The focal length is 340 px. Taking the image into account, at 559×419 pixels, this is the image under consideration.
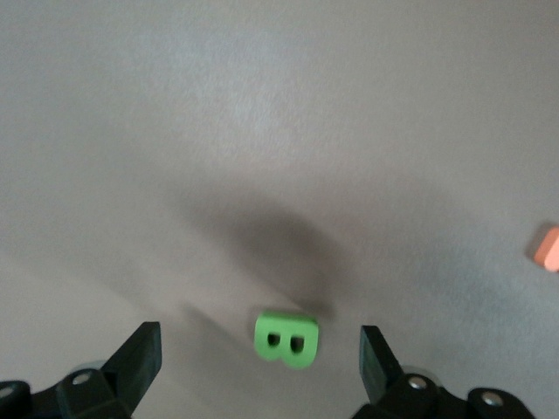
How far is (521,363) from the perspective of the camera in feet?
0.55

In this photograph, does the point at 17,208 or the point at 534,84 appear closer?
the point at 534,84

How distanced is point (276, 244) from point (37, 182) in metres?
0.13

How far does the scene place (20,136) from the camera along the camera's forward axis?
172 mm

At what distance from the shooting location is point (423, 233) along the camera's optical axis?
162mm

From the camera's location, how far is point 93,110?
0.17 m

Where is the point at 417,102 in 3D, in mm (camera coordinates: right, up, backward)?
(62, 51, -155)

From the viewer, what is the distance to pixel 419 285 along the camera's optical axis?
166 millimetres

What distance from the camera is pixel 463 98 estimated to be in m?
0.15

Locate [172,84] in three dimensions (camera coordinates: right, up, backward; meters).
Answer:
(-0.053, 0.062, -0.162)

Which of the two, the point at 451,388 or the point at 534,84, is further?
the point at 451,388

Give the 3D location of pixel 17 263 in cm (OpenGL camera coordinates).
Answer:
(-14.3, -2.7, -18.1)

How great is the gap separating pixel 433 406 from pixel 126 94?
179 mm

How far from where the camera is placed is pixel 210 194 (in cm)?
16.8

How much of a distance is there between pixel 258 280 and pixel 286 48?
113 millimetres

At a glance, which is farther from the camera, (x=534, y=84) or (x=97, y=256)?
(x=97, y=256)

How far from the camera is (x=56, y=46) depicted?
0.16 metres

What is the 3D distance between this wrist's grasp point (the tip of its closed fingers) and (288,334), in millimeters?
14

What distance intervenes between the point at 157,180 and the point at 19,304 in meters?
0.11

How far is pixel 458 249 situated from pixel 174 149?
0.15 meters

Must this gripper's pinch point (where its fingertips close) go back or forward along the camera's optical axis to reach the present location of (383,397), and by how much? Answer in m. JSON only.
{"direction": "back", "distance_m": 0.071}

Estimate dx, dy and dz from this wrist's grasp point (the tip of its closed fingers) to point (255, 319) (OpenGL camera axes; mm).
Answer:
(-4, 8, -11)

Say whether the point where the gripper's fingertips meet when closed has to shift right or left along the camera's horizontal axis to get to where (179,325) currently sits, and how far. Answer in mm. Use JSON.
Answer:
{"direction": "left", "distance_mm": 44}

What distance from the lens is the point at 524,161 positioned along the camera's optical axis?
155 mm

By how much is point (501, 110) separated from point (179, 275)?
0.570 ft
